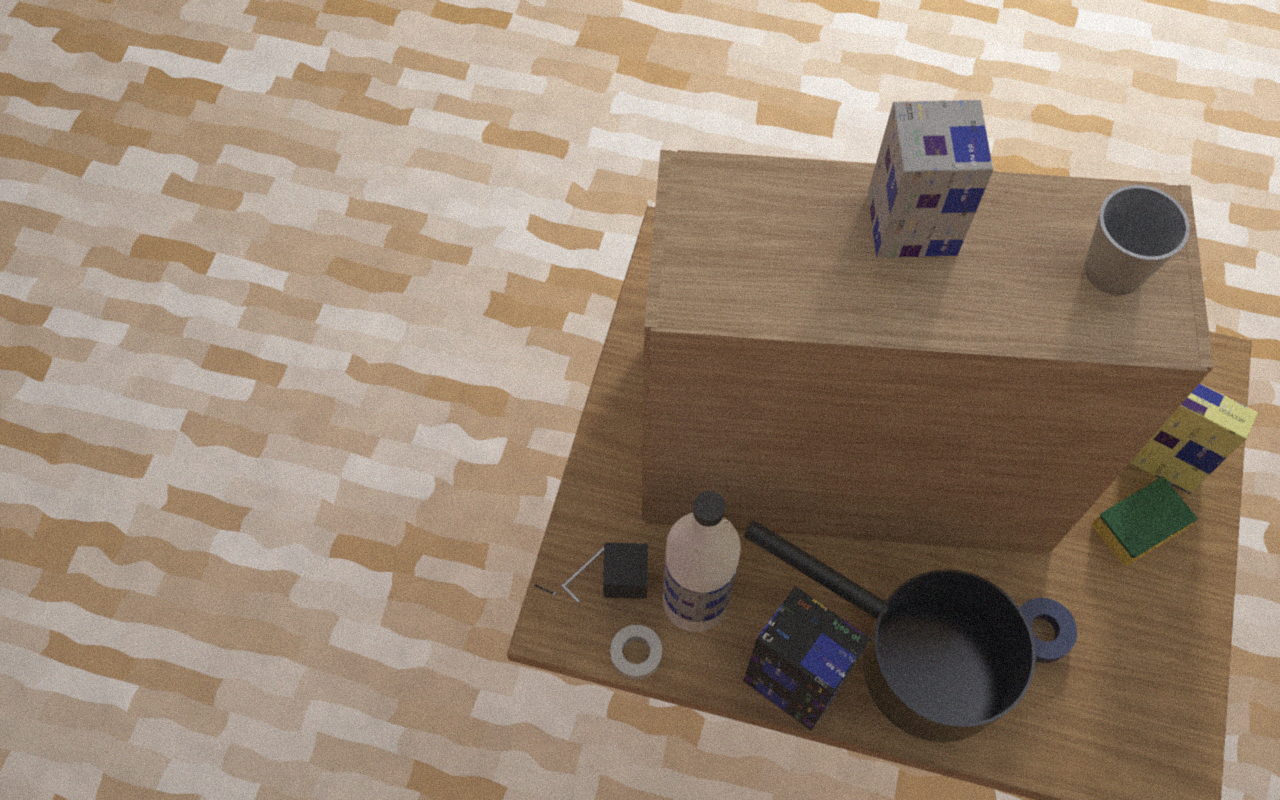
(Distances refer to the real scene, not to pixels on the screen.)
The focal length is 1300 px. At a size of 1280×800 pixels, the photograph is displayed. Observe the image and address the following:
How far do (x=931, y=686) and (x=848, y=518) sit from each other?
0.207 metres

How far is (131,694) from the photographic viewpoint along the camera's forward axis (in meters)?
2.098

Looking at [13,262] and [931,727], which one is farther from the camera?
[13,262]

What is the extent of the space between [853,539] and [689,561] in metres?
0.306

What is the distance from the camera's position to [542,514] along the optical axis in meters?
2.235

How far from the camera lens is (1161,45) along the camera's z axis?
2.691m

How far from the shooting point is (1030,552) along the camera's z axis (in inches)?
59.93

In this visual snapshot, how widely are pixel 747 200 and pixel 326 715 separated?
1291 mm

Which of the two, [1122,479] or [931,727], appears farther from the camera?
[1122,479]

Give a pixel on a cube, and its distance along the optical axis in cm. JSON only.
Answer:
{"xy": [625, 570], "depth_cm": 146.1}

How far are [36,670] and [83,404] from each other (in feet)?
1.576

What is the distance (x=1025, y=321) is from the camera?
1.117 metres

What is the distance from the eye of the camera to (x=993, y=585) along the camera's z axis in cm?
140.8

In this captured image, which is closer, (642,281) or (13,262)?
(642,281)

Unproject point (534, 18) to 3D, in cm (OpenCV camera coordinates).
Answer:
(-22.1, -79.8, 271.5)

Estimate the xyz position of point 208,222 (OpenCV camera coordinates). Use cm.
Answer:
(-82.8, -34.1, 249.2)

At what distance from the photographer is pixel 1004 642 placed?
4.788 feet

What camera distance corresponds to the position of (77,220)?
249.2cm
